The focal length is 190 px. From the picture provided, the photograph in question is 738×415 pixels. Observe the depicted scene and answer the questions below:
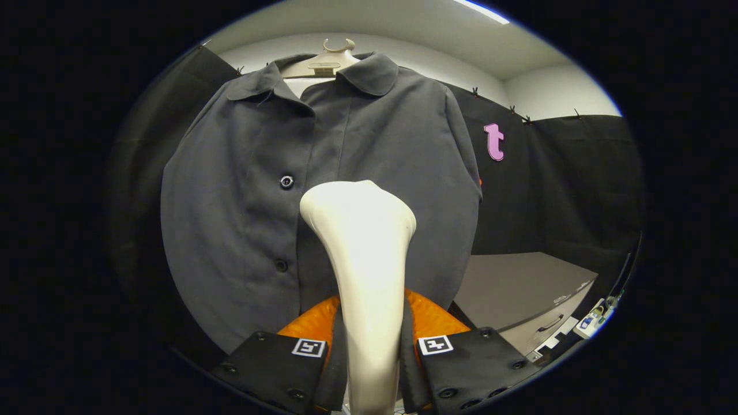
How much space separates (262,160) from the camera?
18.4cm

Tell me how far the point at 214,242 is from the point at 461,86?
5.272ft

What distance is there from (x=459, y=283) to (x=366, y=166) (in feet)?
0.66

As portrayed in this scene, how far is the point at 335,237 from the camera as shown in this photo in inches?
4.82

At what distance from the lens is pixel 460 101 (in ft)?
3.09

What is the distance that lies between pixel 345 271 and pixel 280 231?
111 mm

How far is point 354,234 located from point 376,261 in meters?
0.02

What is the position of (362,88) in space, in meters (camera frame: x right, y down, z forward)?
(-0.015, -0.187, 0.191)

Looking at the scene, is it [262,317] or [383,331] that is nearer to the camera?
[383,331]

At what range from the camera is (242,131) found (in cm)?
17.7

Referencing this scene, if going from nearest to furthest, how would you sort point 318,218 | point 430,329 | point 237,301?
1. point 430,329
2. point 318,218
3. point 237,301

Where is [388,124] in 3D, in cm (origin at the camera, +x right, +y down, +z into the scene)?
(1.8, -12.9, 21.0)

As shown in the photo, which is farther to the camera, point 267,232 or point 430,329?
point 267,232

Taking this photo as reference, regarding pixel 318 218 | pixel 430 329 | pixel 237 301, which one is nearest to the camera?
pixel 430 329

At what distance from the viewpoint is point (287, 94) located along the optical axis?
171 mm

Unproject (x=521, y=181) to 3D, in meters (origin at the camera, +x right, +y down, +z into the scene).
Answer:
(1.087, -0.285, 1.061)

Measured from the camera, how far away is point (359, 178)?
0.20 meters

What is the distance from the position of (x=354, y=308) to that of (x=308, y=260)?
0.357 feet

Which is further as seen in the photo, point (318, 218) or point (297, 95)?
point (297, 95)

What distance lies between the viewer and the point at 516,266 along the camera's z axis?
1.384ft

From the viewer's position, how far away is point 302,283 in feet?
0.62

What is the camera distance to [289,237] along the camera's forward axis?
0.19 meters

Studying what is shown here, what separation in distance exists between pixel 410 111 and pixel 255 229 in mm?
260
